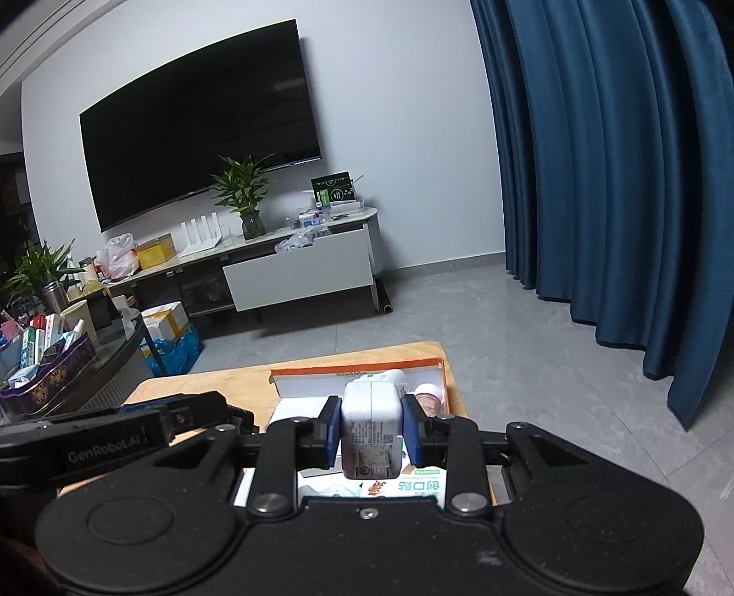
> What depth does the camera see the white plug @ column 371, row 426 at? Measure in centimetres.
11.7 centimetres
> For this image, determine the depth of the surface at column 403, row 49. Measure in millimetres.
1333 millimetres
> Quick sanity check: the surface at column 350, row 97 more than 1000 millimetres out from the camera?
yes
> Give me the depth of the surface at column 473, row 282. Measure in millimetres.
1739 millimetres
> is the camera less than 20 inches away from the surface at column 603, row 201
no
